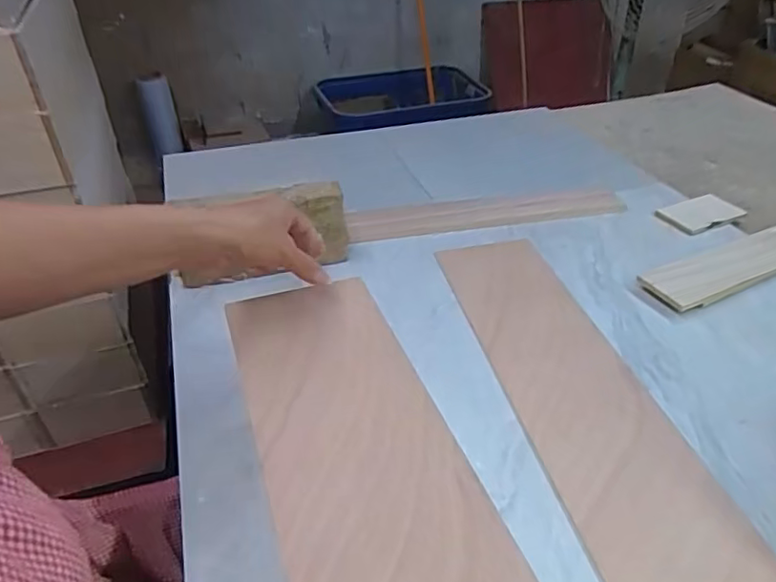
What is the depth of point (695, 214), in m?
0.89
